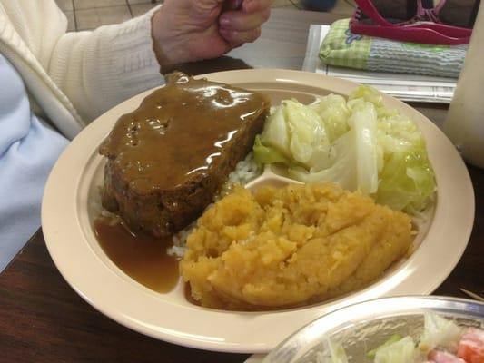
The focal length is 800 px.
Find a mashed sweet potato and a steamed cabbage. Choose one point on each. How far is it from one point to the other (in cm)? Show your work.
Mashed sweet potato: at (291, 246), depth ≈ 44.5 cm
Steamed cabbage: at (350, 148), depth ≈ 52.7 cm
Gap across the image ≈ 7.3 cm
Depth gap = 52.7 - 44.5 = 8.2 cm
Total distance = √(gap across the image² + depth gap²) = √(7.3² + 8.2²) = 11.0 cm
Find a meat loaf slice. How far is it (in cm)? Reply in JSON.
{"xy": [177, 151], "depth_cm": 51.2}
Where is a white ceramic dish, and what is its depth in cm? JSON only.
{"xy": [212, 323], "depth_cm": 43.4}
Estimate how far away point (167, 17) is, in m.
0.666
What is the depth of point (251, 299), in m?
0.441
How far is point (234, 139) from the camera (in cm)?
52.7
